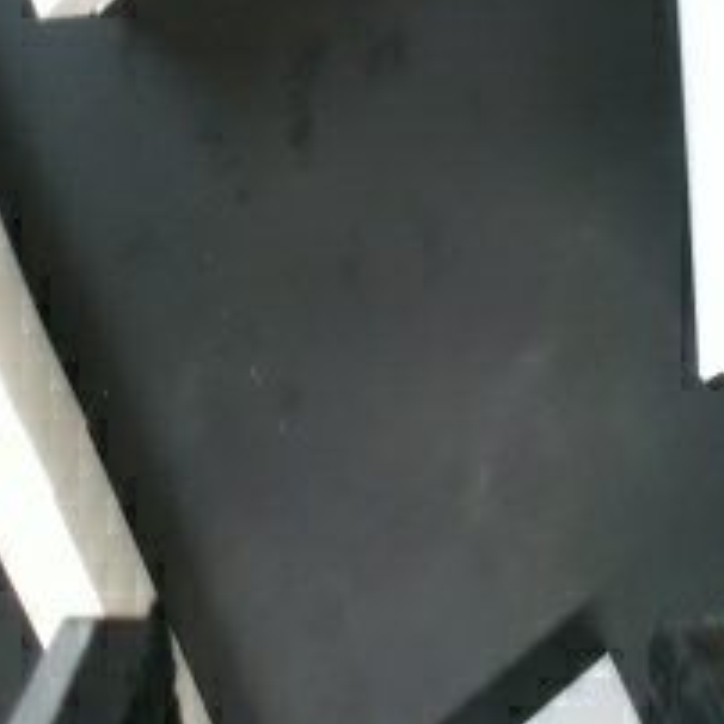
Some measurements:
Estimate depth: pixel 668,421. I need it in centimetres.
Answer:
22.5cm
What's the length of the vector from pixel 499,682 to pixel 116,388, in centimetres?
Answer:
16.7cm
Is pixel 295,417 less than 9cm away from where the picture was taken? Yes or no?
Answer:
No
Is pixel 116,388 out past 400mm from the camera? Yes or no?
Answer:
No
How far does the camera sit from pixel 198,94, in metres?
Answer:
0.185m
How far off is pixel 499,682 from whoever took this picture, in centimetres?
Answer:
24.1cm
